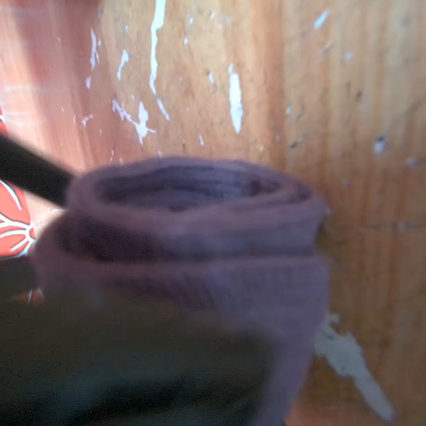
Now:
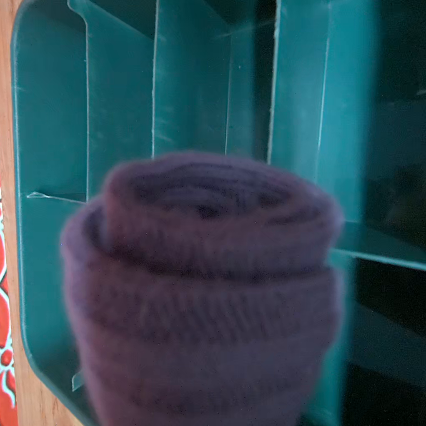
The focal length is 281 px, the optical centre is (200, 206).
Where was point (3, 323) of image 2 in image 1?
[24, 206]
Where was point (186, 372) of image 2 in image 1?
moved
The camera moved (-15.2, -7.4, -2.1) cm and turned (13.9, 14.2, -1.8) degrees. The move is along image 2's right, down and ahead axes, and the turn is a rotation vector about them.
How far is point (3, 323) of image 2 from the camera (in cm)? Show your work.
In image 1: (24, 206)
Lens distortion: small, but non-square pixels can throw off triangulation
Depth ≈ 47.1 cm
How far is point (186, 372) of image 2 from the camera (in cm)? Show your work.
In image 1: it moved, so can't triangulate
Depth ≈ 6.2 cm
